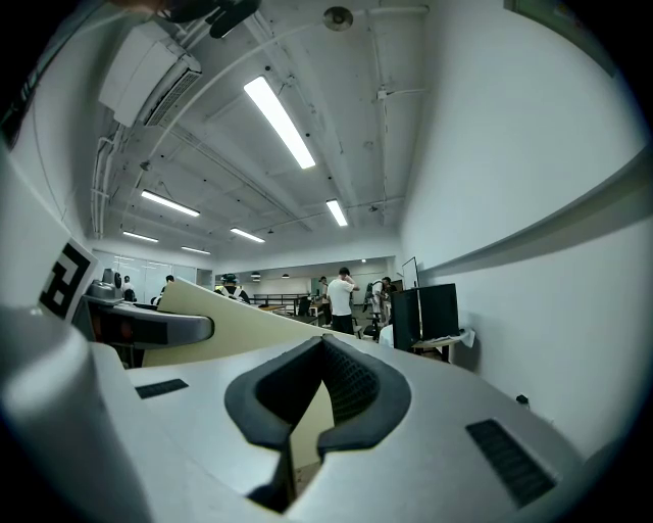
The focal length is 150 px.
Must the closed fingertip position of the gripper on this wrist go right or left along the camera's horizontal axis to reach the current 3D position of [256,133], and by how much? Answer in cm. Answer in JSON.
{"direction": "left", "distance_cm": 97.0}

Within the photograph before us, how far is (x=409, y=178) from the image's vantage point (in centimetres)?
238.5

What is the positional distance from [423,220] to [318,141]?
2.001 m

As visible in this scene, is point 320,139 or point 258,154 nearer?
point 320,139

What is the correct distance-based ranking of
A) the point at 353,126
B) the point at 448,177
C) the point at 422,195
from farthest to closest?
the point at 422,195, the point at 353,126, the point at 448,177

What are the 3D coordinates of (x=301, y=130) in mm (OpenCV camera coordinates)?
(-311, -1810, 1807)

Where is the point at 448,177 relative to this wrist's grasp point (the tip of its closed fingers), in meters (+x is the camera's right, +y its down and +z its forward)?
(1.234, -0.845, 1.059)

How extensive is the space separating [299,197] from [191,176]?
2.489 metres

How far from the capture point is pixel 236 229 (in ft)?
11.790

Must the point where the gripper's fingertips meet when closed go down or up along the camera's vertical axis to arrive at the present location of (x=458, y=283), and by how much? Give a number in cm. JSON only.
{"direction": "down", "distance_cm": 24.8}

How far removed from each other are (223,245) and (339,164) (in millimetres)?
5680

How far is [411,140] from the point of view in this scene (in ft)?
5.394

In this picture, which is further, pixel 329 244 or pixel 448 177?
pixel 329 244

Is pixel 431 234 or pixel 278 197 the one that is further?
pixel 278 197

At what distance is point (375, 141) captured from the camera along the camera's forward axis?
6.353 feet

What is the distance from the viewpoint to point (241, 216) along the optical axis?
429.6cm

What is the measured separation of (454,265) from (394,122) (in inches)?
74.52

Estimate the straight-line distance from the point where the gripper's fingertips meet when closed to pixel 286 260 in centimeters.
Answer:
524.1

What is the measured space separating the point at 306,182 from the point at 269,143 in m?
1.140

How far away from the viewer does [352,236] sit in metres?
4.840

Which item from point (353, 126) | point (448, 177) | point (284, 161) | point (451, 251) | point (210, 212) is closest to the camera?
point (448, 177)

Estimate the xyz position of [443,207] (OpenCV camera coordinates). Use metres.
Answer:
(1.338, -0.558, 1.422)

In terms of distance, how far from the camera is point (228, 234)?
5.291 meters

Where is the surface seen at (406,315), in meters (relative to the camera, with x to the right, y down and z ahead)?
(0.657, 0.453, 1.090)

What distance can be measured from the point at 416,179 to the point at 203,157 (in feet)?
12.158

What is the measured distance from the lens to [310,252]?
16.616ft

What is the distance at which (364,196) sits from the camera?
11.029 feet
